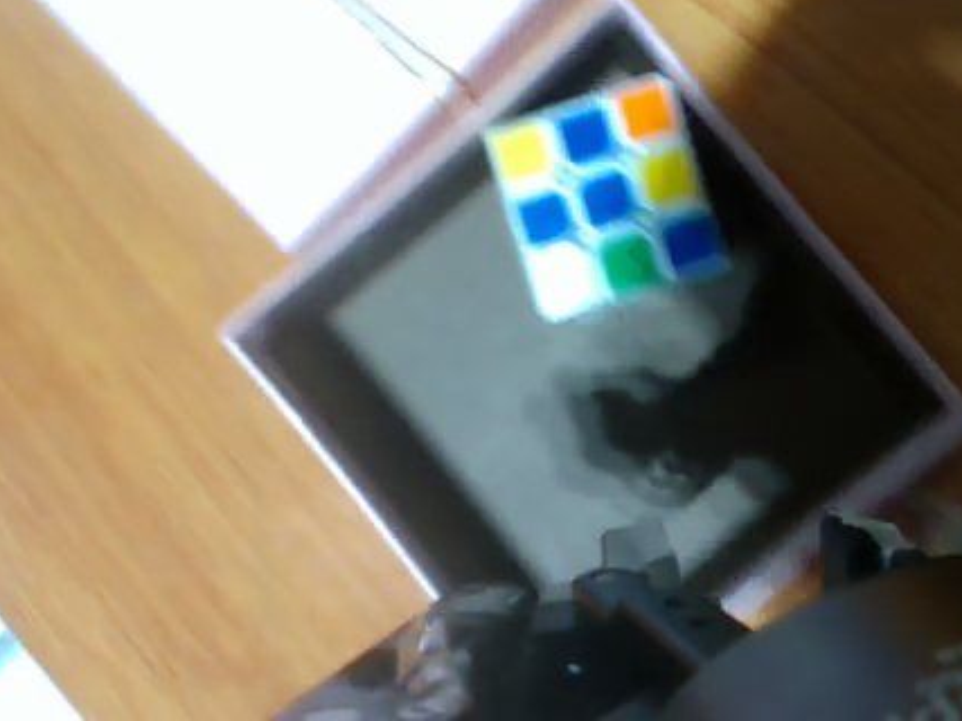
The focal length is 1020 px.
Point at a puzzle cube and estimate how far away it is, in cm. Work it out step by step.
Location: (591, 158)
Edges: (574, 100), (635, 294)
Span in the image = √((635 - 574)² + (294 - 100)²) = 203 px
True span ≈ 5.7 cm
Distance = focal length × true span / span in the image = 1020 × 5.7 / 203 = 28.6 cm
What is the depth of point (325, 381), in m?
0.318
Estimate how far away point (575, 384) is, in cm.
34.2
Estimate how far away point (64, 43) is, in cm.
35.9
